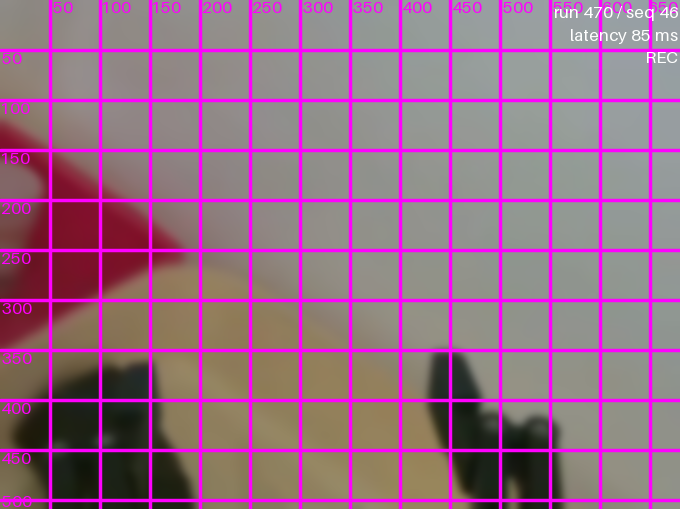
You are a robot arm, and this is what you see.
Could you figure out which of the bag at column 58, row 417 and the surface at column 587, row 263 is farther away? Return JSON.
{"estimate": "surface at column 587, row 263"}
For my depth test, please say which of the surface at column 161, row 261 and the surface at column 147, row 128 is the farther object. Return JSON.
{"estimate": "surface at column 147, row 128"}
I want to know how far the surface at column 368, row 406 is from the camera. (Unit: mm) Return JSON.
{"estimate_mm": 372}
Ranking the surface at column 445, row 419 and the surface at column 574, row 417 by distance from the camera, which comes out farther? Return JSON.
{"estimate": "surface at column 574, row 417"}
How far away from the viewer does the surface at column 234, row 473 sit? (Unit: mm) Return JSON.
{"estimate_mm": 356}
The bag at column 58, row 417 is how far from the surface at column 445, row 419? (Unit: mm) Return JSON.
{"estimate_mm": 211}
